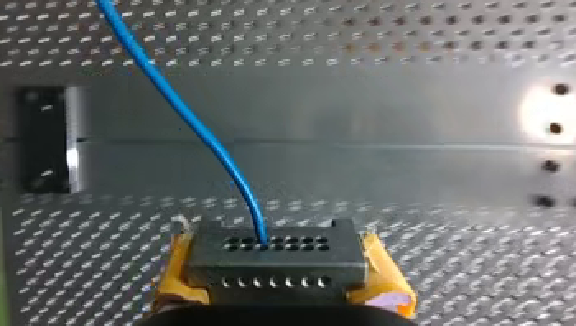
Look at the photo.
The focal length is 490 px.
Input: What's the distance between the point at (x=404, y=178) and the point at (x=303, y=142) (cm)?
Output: About 9.1 centimetres.
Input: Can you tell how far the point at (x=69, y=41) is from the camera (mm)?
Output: About 442 millimetres.
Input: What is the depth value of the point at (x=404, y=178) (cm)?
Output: About 42.7 centimetres.
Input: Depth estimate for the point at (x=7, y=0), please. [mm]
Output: About 443 millimetres.
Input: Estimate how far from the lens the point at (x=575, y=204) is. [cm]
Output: About 41.4 centimetres.
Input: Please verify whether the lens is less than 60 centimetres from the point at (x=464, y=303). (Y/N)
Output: Y.
